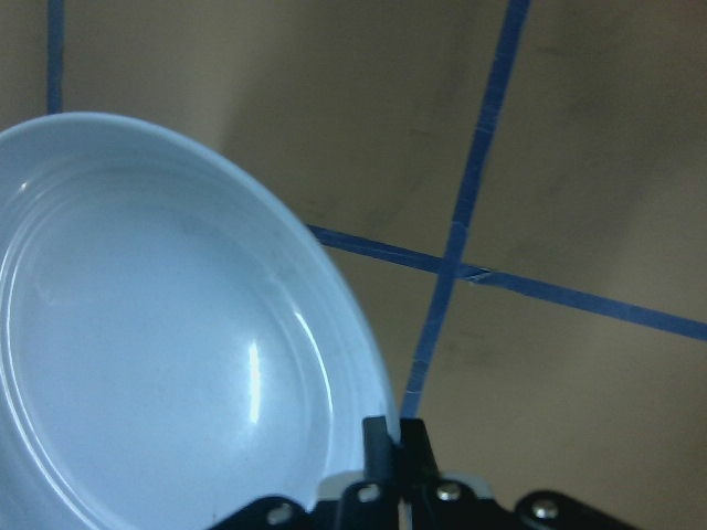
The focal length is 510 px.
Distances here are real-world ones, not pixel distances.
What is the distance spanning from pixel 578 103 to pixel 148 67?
22.9cm

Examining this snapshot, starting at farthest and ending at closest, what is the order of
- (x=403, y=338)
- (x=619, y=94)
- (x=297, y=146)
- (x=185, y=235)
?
(x=403, y=338) > (x=297, y=146) > (x=619, y=94) > (x=185, y=235)

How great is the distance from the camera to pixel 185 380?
0.613 ft

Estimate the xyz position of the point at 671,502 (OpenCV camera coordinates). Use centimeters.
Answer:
(19.0, 14.4, 30.8)

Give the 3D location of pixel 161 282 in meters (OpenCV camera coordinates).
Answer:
(-0.068, 0.006, 0.181)

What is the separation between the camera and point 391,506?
0.109 meters

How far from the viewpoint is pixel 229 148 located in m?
0.291

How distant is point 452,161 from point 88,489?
22.2 cm

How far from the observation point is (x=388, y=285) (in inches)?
11.81

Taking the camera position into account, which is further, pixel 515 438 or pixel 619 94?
pixel 515 438

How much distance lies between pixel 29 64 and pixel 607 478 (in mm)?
422

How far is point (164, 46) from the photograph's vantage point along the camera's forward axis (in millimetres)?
280

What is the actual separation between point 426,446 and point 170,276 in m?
0.104

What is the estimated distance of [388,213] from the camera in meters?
0.287

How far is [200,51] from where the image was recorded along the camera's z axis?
0.278 metres

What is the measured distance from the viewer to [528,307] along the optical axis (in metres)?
0.290

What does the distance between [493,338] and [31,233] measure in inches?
9.20

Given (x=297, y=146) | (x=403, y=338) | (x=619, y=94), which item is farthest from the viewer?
(x=403, y=338)

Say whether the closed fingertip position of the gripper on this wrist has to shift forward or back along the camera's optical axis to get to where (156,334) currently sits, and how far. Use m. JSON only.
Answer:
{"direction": "forward", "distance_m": 0.025}

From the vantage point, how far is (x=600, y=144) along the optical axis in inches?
10.13

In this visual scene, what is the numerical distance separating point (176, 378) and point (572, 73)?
22.7cm

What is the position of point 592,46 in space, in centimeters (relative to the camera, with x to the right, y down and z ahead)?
(11.3, -10.5, 24.5)

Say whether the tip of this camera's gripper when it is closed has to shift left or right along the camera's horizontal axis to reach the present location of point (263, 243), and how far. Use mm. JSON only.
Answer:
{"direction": "left", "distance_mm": 43}

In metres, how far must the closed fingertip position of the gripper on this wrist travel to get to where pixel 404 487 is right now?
0.032

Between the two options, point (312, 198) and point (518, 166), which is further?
point (312, 198)

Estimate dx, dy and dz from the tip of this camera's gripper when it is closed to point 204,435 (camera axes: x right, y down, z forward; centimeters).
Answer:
(-6.7, 0.5, 2.8)

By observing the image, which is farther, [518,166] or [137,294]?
[518,166]
